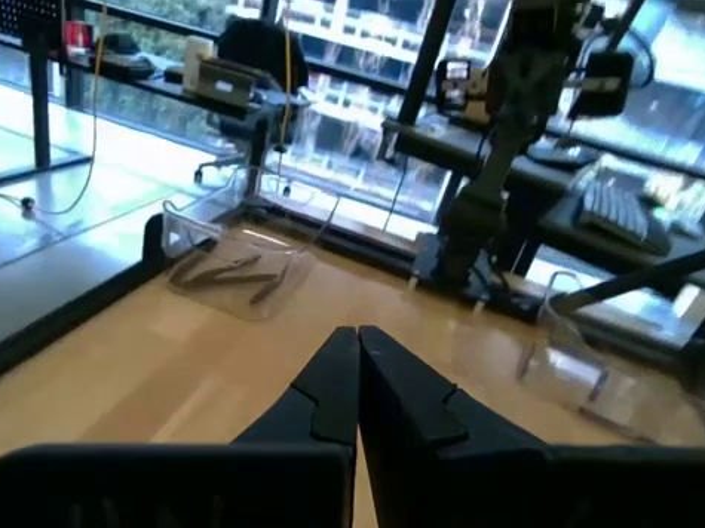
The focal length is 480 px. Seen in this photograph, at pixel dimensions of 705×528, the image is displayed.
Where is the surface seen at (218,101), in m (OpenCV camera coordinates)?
(-0.586, -0.709, 2.058)

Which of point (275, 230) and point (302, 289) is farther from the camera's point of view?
point (275, 230)

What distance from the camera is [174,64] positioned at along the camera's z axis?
7.670 ft

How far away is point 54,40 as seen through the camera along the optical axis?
2.163m

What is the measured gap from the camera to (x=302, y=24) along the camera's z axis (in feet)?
10.747

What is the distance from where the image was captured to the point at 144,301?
0.550 metres

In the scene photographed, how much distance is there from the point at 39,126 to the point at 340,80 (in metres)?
2.004

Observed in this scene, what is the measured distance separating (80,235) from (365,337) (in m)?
2.644

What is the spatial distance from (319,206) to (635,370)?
58.0 centimetres

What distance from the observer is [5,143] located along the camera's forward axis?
10.508ft

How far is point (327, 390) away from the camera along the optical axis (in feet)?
0.237

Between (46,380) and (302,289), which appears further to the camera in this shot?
(302,289)

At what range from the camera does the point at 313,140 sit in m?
3.536

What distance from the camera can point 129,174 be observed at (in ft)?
10.670

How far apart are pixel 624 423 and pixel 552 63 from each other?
1.392 feet

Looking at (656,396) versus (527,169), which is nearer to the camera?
(656,396)

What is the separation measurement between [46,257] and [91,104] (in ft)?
7.116

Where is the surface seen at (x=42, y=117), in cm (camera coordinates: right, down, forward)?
(-195.7, -92.3, 286.3)

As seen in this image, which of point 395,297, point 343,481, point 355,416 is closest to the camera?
point 343,481

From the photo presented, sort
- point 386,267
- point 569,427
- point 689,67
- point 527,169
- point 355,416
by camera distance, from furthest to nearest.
point 689,67 → point 527,169 → point 386,267 → point 569,427 → point 355,416

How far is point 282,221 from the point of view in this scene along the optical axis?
2.768 ft

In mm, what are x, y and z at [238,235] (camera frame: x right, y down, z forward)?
(-185, -47, 763)

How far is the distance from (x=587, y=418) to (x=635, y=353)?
0.240m
